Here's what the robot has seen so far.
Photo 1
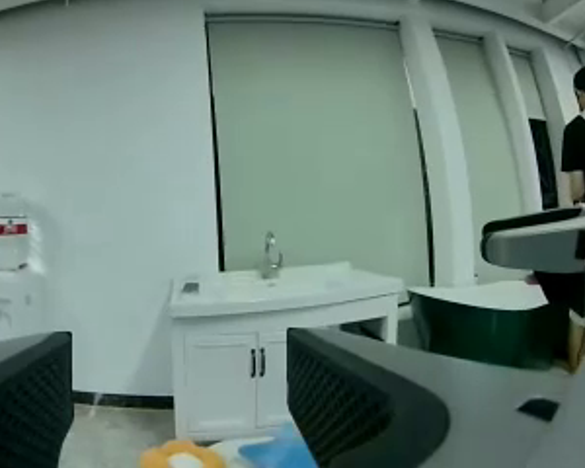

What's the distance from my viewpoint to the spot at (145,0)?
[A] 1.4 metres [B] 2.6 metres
A
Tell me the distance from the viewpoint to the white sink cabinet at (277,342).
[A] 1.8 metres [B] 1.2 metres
B
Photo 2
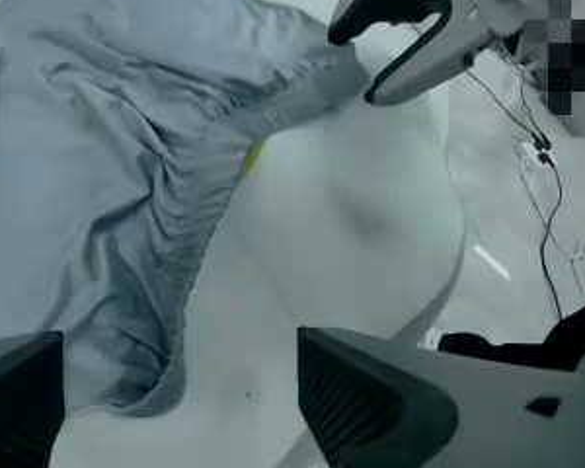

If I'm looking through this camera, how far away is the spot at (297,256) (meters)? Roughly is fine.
0.2 metres
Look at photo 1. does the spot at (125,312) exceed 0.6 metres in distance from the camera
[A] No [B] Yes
B
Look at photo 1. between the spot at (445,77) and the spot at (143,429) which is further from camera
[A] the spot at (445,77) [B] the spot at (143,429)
A
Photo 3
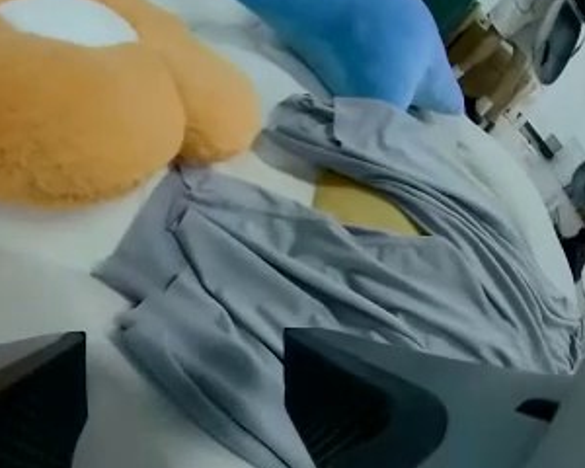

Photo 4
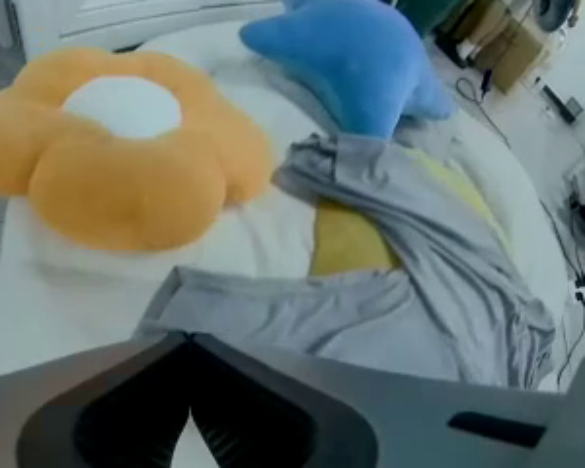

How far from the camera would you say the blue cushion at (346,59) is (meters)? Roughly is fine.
0.4 metres
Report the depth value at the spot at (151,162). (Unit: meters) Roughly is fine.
0.2 metres
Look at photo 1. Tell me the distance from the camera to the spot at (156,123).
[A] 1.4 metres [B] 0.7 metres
A
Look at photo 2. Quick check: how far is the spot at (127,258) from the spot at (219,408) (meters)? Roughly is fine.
0.1 metres
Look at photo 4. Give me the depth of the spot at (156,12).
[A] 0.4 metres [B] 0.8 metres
A
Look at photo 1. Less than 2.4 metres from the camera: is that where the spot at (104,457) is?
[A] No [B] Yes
B
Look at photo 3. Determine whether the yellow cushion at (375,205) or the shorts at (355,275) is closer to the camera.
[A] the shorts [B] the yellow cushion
A
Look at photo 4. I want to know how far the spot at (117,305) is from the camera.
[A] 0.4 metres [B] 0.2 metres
B
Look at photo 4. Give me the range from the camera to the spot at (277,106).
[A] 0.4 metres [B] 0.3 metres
A
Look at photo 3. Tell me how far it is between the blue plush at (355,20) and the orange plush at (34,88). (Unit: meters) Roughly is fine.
0.3 metres
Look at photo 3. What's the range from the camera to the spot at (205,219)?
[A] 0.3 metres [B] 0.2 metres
B
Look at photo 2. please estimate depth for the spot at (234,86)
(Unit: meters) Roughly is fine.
0.2 metres
